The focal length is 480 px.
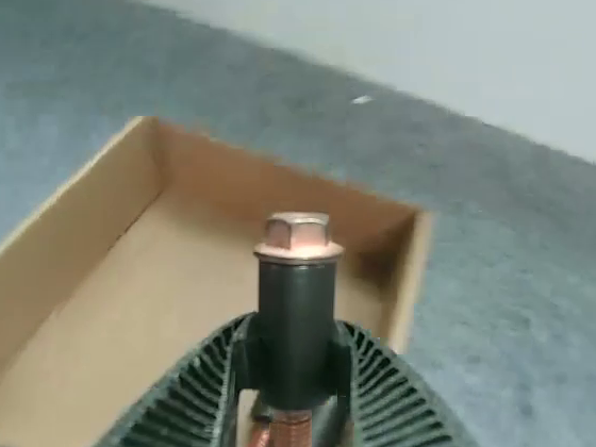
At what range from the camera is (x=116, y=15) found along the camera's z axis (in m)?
0.441

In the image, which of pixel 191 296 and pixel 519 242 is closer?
pixel 191 296

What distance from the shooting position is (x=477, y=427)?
20.9 centimetres

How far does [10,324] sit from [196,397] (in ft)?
0.463

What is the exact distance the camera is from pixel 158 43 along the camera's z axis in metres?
0.413

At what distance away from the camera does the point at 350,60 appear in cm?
38.5

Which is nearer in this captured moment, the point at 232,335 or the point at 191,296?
the point at 232,335

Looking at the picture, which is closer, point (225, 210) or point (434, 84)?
point (225, 210)

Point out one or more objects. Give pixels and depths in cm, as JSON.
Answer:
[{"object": "cardboard box", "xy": [100, 203], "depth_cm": 23.0}, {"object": "sleeved bolt", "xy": [296, 288], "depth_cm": 10.7}]

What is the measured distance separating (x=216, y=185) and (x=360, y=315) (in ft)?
0.343

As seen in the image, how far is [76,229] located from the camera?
0.719 ft

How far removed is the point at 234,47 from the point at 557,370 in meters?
0.342

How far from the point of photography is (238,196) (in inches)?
10.44

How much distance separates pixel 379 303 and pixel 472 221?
9.2 cm

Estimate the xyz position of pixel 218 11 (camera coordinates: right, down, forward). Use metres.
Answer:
(-0.066, -0.178, 0.413)

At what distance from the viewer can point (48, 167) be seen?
0.994 feet

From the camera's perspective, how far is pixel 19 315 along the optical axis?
0.201 m

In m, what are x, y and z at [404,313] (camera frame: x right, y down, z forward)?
(0.042, 0.036, 0.188)
